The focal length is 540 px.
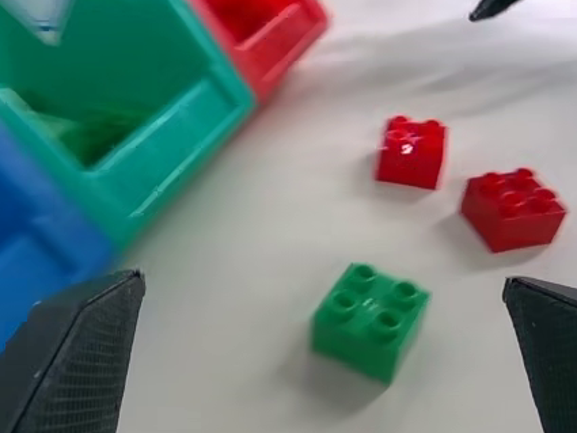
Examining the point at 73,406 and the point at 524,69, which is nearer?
the point at 73,406

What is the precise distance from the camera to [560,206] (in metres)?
0.23

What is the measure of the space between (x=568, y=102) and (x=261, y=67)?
198 millimetres

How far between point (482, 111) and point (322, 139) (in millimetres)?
104

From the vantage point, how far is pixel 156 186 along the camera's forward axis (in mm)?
217

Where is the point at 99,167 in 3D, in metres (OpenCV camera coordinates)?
(-0.070, -0.018, 0.201)

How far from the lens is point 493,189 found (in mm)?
241

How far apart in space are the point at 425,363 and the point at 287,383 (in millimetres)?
51

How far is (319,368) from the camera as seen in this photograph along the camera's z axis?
19.0 cm

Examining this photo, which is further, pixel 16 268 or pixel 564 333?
pixel 16 268

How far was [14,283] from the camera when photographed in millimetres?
161

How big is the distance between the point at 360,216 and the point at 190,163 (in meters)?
0.08

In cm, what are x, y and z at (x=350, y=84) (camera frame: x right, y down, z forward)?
(4.1, -8.5, 35.7)

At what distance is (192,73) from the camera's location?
282 millimetres

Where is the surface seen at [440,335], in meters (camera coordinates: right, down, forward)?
(0.058, 0.046, 0.202)

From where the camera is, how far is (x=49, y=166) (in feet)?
0.59

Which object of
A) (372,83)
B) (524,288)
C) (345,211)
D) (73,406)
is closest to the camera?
(73,406)

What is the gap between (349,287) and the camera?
0.639 feet

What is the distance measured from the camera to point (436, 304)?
0.21 meters

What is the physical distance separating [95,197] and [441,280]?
0.14 metres

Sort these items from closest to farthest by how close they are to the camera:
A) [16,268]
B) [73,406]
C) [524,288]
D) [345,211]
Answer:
[73,406] < [524,288] < [16,268] < [345,211]

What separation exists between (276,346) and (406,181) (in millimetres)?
121
